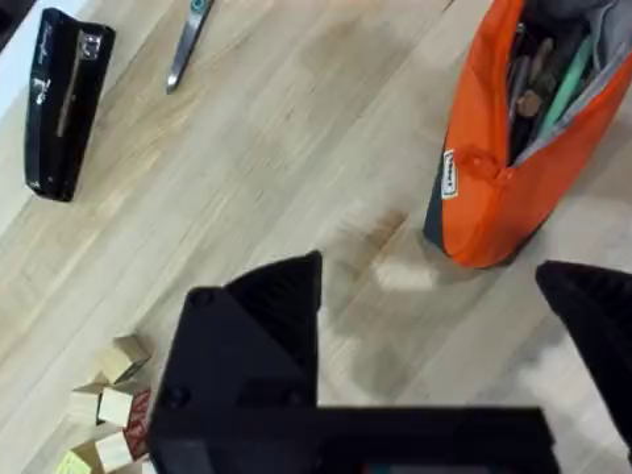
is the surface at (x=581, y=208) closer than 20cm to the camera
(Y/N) N
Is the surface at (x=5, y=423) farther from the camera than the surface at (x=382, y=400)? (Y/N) Y
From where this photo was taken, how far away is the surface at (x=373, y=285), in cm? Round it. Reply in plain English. The distance from the camera to the surface at (x=373, y=285) is 42cm.
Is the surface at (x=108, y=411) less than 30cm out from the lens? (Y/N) N
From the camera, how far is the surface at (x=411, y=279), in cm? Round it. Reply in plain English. The camera sees the surface at (x=411, y=279) at a depth of 41cm.
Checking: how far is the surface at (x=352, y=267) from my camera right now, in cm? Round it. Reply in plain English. Looking through the camera, the surface at (x=352, y=267) is about 43cm away.
